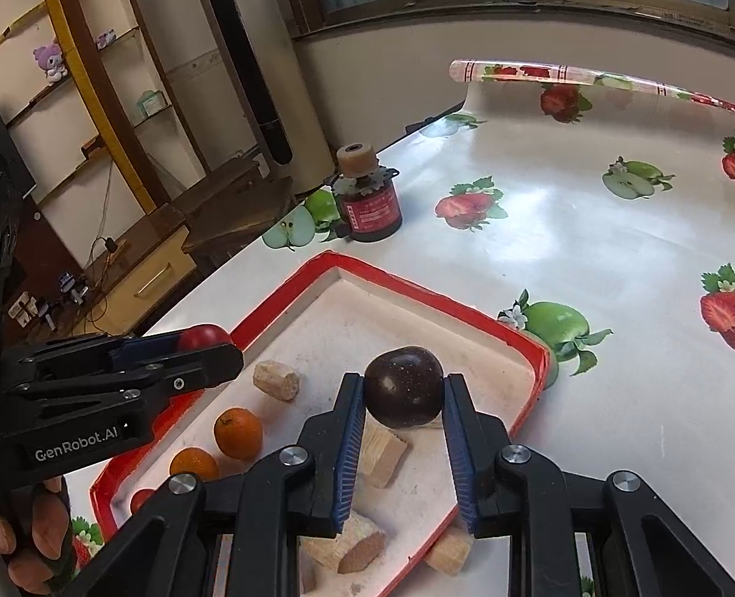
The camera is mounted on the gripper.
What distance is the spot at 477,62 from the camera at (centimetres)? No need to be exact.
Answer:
40
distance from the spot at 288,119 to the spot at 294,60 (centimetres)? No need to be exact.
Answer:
32
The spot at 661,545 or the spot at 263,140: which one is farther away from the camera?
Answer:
spot at 263,140
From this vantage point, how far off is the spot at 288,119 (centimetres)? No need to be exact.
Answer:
175
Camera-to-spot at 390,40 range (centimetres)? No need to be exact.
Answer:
134
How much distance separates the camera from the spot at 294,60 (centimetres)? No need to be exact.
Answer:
162
